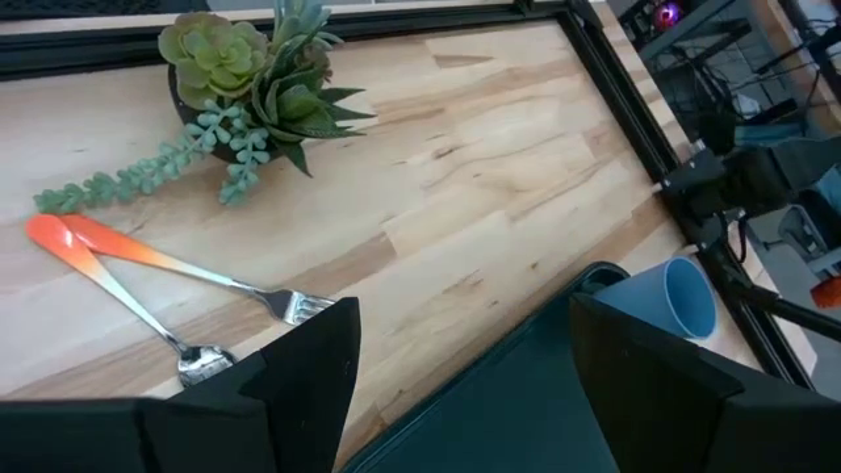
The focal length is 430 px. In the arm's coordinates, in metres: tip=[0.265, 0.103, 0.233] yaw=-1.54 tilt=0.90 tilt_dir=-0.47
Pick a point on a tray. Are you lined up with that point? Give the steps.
Tray: at (527, 393)
Where the gripper would land if lowered vertically: (261, 385)
Gap right in the image ≈ 0.245 m
Gap up in the image ≈ 0.003 m
Image right, in the arm's axes = (cos(yaw), sin(yaw)) = (cos(-1.54), sin(-1.54)) = (0.031, -1.000)
Image up, in the arm's axes = (-sin(yaw), cos(yaw)) = (1.000, 0.031)
Move = gap right × image right + gap up × image up = 0.245 × (0.031, -1.000) + 0.003 × (1.000, 0.031) = (0.011, -0.245) m
New position = tip + move = (0.265, 0.103) + (0.011, -0.245) = (0.276, -0.142) m
Length of the move = √(0.011² + (-0.245)²) = 0.245 m
Lined up (within 0.02 m)? 0.245 ≥ 0.02, so no
